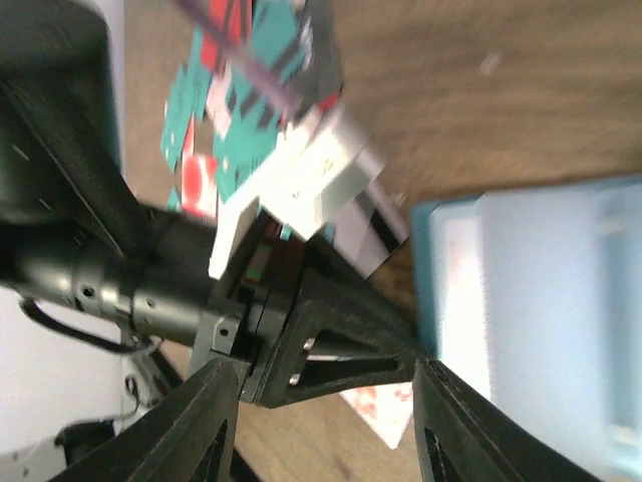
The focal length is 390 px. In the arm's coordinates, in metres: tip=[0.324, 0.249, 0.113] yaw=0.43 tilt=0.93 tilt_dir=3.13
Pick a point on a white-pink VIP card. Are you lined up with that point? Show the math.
White-pink VIP card: at (384, 406)
Where the gripper would land if it went straight down: (520, 309)
Error right in the image ≈ -0.073 m
Error up in the image ≈ -0.071 m
Image right, in the arm's axes = (cos(yaw), sin(yaw)) = (cos(0.43), sin(0.43)) = (0.909, 0.417)
Image up, in the arm's axes = (-sin(yaw), cos(yaw)) = (-0.417, 0.909)
Move = error right × image right + error up × image up = -0.073 × (0.909, 0.417) + (-0.071) × (-0.417, 0.909) = (-0.037, -0.095) m
Target = tip + move = (0.324, 0.249) + (-0.037, -0.095) = (0.287, 0.154) m
Length of the move = √((-0.037)² + (-0.095)²) = 0.102 m
Lined up (within 0.02 m)? 0.102 ≥ 0.02, so no
